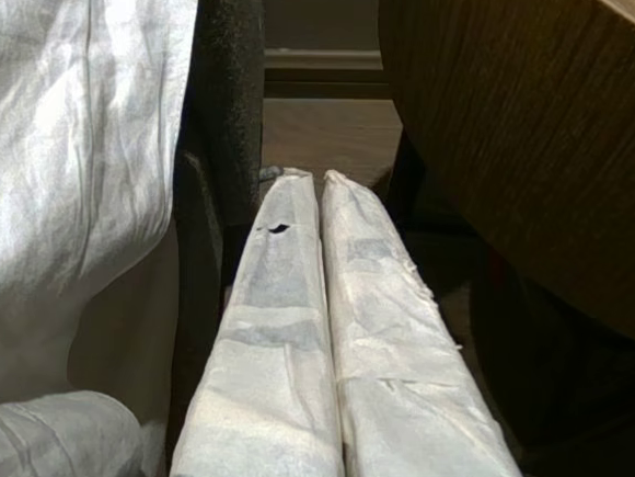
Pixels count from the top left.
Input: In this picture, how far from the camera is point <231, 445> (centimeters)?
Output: roughly 7.8 cm
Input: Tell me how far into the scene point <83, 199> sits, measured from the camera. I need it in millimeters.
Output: roughly 200 mm
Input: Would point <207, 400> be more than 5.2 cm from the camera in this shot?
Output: yes
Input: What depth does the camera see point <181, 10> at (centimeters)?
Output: roughly 22.2 cm
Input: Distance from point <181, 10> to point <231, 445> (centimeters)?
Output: roughly 17.6 cm
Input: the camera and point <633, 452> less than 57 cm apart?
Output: no
